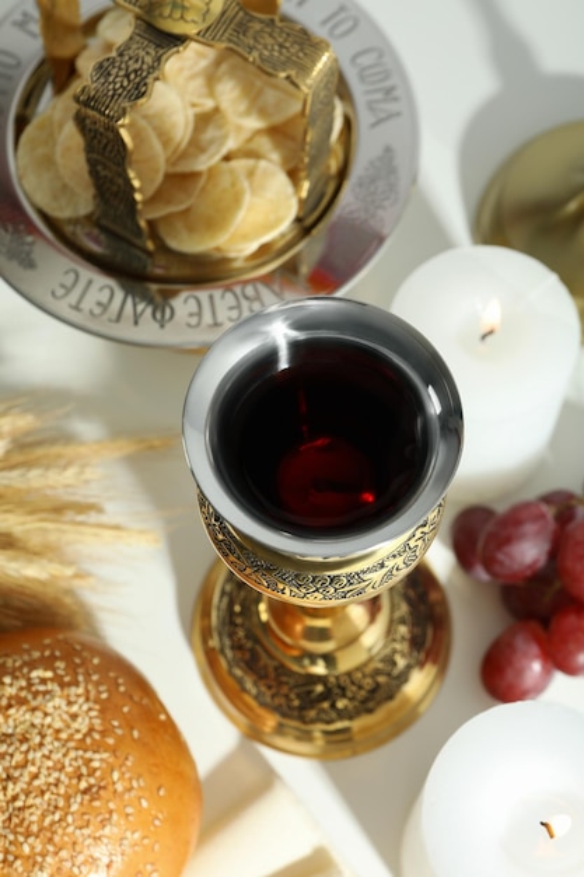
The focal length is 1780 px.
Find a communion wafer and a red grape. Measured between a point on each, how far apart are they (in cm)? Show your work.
Communion wafer: pixel (46, 173), depth: about 59.8 cm
Red grape: pixel (517, 663), depth: about 57.6 cm
Difference in the image plane: about 22.4 cm
Depth difference = 59.8 - 57.6 = 2.2 cm
Straight-line distance = sqrt(difference in the image plane^2 + depth difference^2) = sqrt(22.4^2 + 2.2^2) = 22.5 cm
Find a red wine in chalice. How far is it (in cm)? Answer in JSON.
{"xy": [321, 437], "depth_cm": 51.7}
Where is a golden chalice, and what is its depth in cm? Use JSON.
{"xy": [322, 524], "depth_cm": 48.3}
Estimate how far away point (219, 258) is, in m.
0.60
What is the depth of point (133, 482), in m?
0.61
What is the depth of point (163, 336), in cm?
58.7
